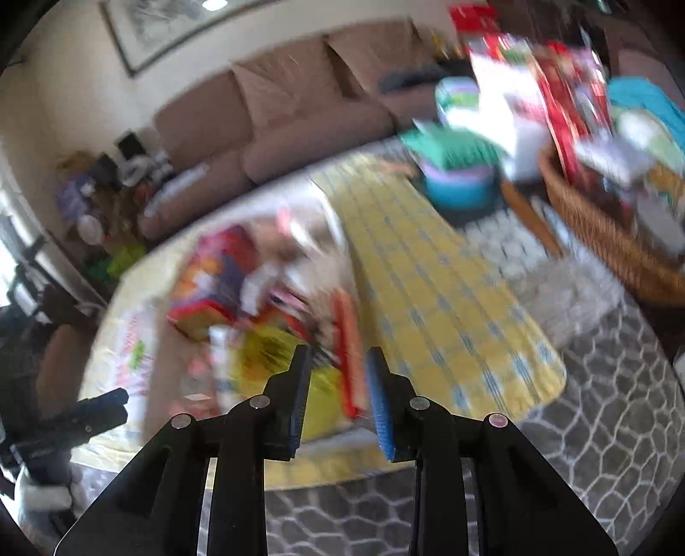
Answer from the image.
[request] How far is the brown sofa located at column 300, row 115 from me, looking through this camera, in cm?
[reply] 116.8
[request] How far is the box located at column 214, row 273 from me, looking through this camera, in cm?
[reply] 26.0
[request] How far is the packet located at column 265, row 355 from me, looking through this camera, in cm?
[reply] 22.0
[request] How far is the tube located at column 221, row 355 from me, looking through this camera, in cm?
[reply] 21.8
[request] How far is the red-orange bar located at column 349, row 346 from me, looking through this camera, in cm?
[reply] 18.5
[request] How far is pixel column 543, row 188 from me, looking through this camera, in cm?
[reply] 27.6
